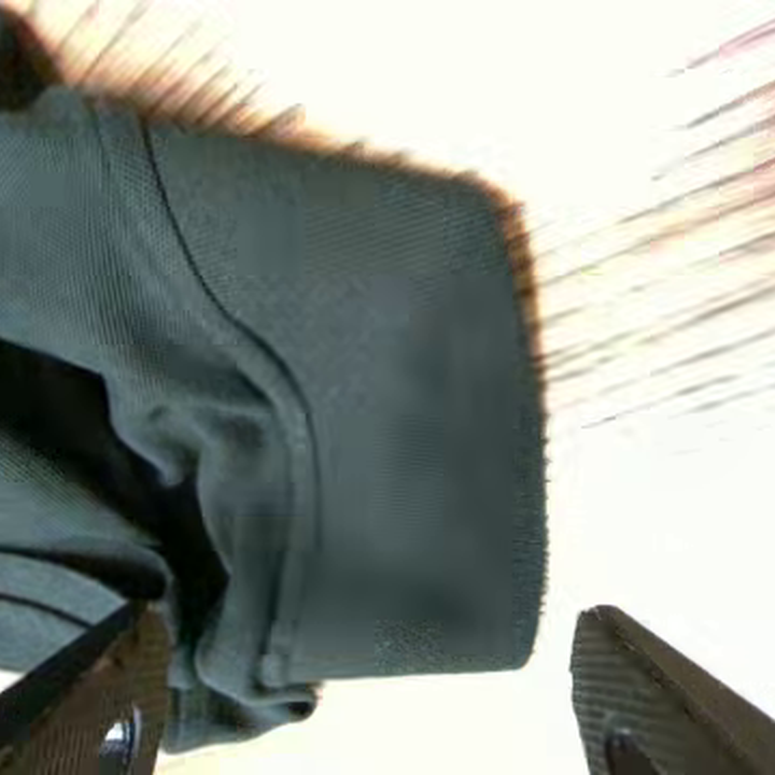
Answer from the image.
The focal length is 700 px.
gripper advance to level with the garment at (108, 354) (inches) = 2.5
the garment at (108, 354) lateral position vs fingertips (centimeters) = left by 5.5
